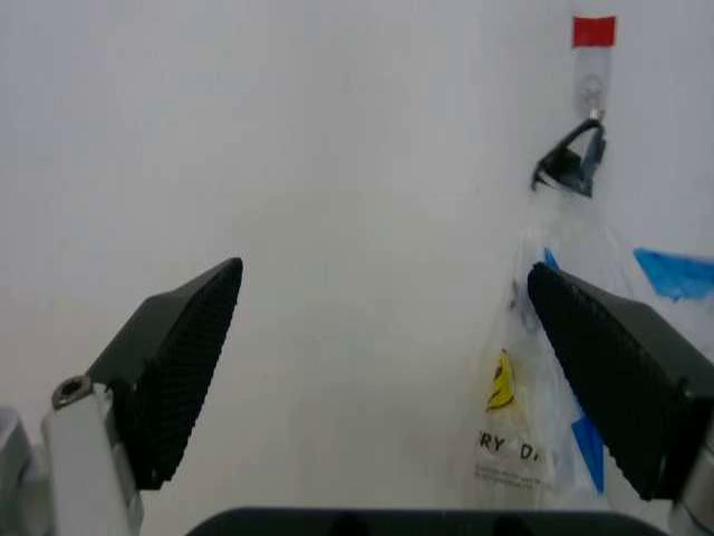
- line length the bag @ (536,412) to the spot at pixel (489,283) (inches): 5.6
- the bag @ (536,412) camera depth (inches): 18.2
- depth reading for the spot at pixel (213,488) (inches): 17.9
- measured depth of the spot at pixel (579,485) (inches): 18.7
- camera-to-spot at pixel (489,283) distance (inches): 17.4
